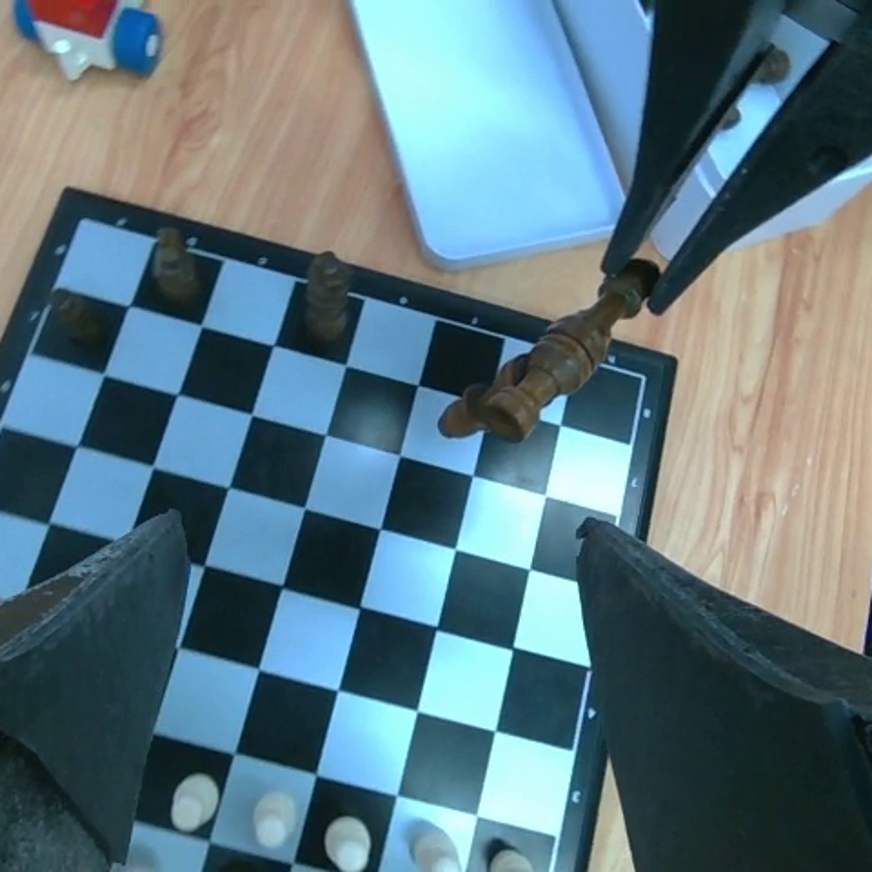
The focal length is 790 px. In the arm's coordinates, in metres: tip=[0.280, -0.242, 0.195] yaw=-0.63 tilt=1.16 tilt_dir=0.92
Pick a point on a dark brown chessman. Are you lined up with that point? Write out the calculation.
Dark brown chessman: at (502, 407)
Spot straight below the gripper: (365, 601)
Gap right in the image: about 0.033 m
Gap up in the image: about 0.040 m
Image right, in the arm's axes = (cos(yaw), sin(yaw)) = (cos(-0.63), sin(-0.63)) = (0.808, -0.589)
Image up, in the arm's axes = (-sin(yaw), cos(yaw)) = (0.589, 0.808)
Move = gap right * image right + gap up * image up = 0.033 * (0.808, -0.589) + 0.040 * (0.589, 0.808) = (0.050, 0.013) m
Target = tip + move = (0.280, -0.242) + (0.050, 0.013) = (0.330, -0.229) m
Length of the move = sqrt(0.050^2 + 0.013^2) = 0.052 m
Lined up (within 0.02 m)? 0.052 >= 0.02, so no
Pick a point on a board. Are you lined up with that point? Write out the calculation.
Board: at (378, 685)
Spot straight below the gripper: (365, 601)
Gap right in the image: about 0.006 m
Gap up in the image: about -0.032 m
Image right, in the arm's axes = (cos(yaw), sin(yaw)) = (cos(-0.63), sin(-0.63)) = (0.808, -0.589)
Image up, in the arm's axes = (-sin(yaw), cos(yaw)) = (0.589, 0.808)
Move = gap right * image right + gap up * image up = 0.006 * (0.808, -0.589) + (-0.032) * (0.589, 0.808) = (-0.014, -0.029) m
Target = tip + move = (0.280, -0.242) + (-0.014, -0.029) = (0.266, -0.271) m
Length of the move = sqrt((-0.014)^2 + (-0.029)^2) = 0.032 m
Lined up (within 0.02 m)? 0.032 >= 0.02, so no
